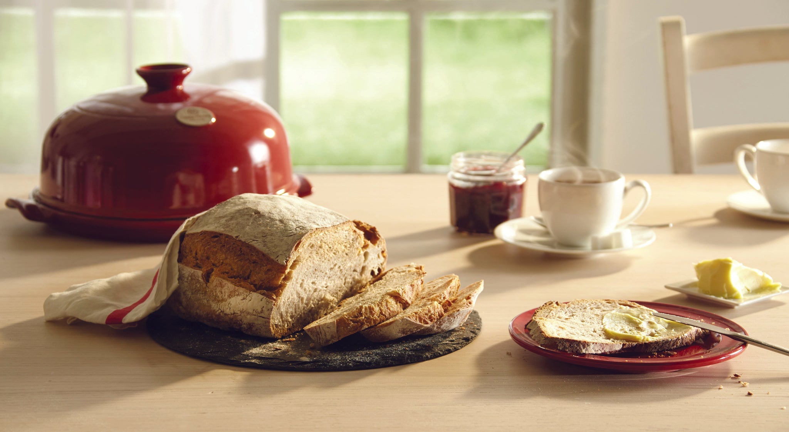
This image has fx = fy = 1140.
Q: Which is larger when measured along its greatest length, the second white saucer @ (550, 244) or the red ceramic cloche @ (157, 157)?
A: The red ceramic cloche
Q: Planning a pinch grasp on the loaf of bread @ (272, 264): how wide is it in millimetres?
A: 128 mm
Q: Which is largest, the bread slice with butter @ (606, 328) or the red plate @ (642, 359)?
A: The red plate
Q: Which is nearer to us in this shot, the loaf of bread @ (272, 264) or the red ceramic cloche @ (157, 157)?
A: The loaf of bread
